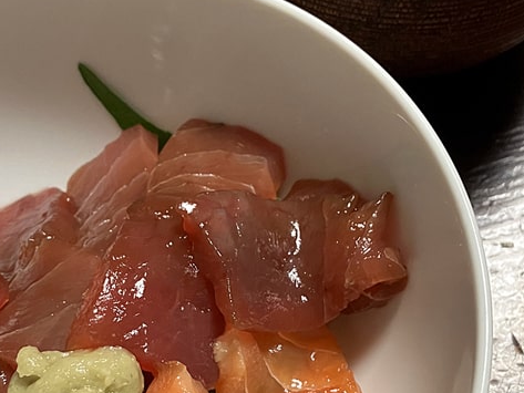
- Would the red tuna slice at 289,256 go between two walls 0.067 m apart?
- yes
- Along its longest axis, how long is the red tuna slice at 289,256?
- 0.05 m
